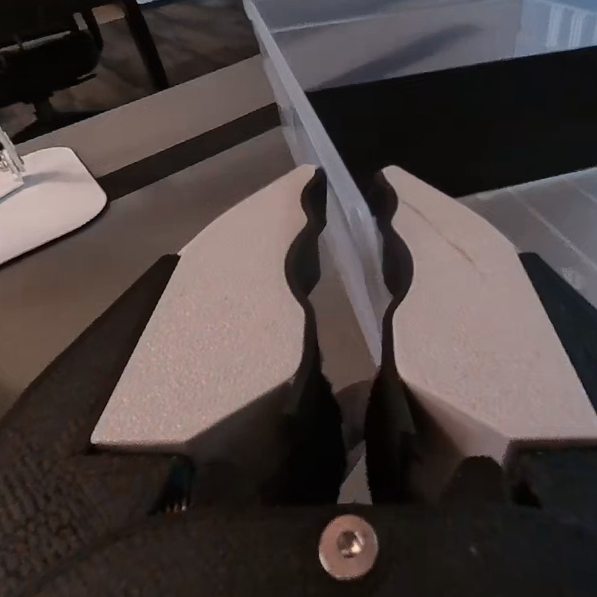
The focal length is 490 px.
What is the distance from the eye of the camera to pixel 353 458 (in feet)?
0.63

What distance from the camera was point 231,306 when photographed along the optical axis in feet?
0.28

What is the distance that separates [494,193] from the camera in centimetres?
25.5

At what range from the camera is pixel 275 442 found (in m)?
0.08

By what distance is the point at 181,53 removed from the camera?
294.9 cm

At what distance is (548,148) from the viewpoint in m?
0.24

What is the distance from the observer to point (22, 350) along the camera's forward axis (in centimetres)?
28.1

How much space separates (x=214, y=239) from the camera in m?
0.10

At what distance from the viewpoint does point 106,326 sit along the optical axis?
0.09 metres
